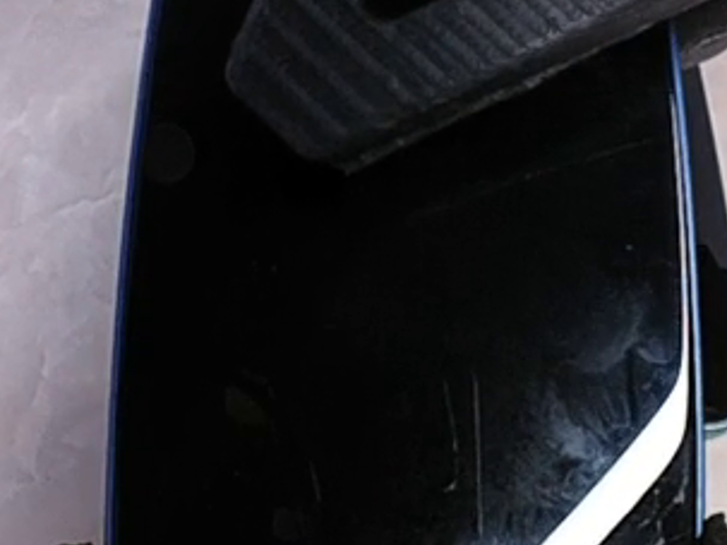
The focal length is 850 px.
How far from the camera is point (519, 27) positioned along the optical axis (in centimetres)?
8.2

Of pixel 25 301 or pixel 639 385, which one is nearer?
pixel 639 385

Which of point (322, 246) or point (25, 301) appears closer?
point (322, 246)

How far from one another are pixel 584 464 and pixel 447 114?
42 mm

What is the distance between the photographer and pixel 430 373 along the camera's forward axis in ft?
0.312

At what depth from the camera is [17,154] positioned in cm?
24.7

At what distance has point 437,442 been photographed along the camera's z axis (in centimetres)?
9.3

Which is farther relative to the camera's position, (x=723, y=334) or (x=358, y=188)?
(x=723, y=334)

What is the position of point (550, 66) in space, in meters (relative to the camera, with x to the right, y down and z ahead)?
(0.019, -0.021, 0.085)

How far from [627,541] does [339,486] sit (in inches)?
1.31

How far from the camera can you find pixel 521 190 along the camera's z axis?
0.099m

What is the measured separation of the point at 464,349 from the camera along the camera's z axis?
0.313ft

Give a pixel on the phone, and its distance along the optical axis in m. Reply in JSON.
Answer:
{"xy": [385, 315], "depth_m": 0.097}

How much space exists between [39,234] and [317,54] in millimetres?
168

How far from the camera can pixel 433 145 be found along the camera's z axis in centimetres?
10.1

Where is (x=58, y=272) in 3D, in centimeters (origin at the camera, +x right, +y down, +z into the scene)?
(-8.4, 0.1, 22.5)

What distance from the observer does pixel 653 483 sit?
92 mm

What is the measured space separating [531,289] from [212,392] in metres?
0.039
